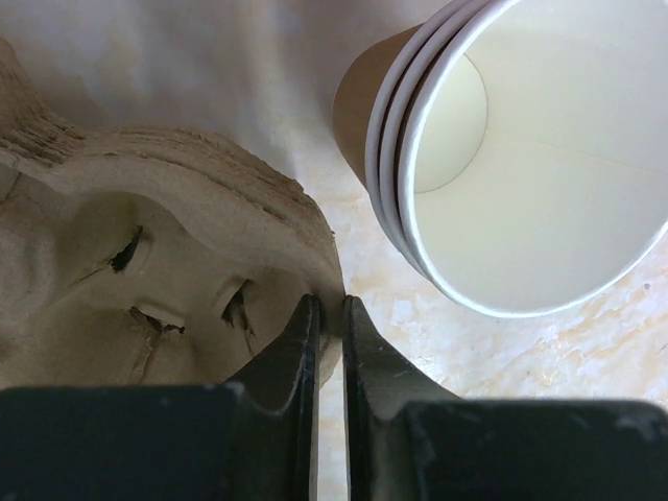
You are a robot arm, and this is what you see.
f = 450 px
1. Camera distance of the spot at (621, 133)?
13.4 centimeters.
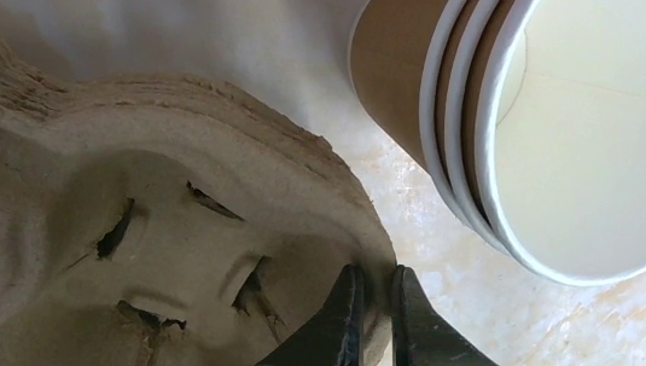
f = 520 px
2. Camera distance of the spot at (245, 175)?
13.4 centimeters.
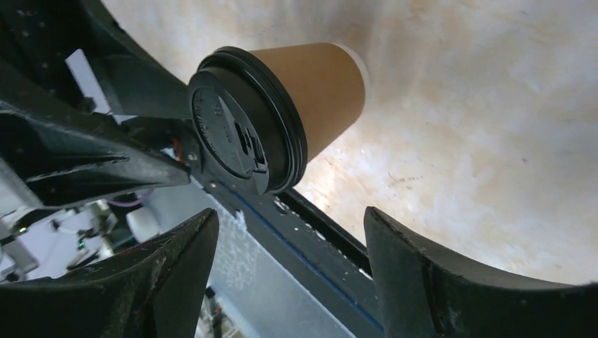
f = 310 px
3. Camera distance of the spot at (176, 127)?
47.8 centimeters.
